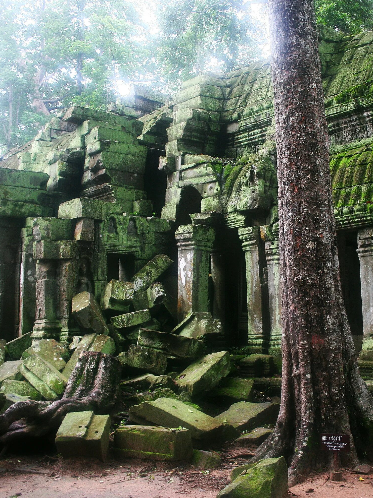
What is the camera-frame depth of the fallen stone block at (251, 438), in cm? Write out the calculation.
Edge pixels: (240, 446), (271, 429)
Physical size across the view: about 33.7 cm
Size in the image = sqrt((271 - 240)^2 + (446 - 429)^2) = 35 px
Focal length: about 530 px
Distance = focal length * physical size / size in the image = 530 * 33.7 / 35 = 510.3 cm
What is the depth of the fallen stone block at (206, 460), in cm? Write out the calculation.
Edge pixels: (191, 458), (221, 463)
Physical size across the view: about 26.5 cm
Size in the image = sqrt((221 - 191)^2 + (463 - 458)^2) = 30 px
Distance = focal length * physical size / size in the image = 530 * 26.5 / 30 = 468.2 cm
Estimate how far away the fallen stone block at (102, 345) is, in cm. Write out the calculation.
Edge pixels: (90, 345), (115, 349)
Physical size across the view: about 33.4 cm
Size in the image = sqrt((115 - 90)^2 + (349 - 345)^2) = 25 px
Distance = focal length * physical size / size in the image = 530 * 33.4 / 25 = 708.1 cm
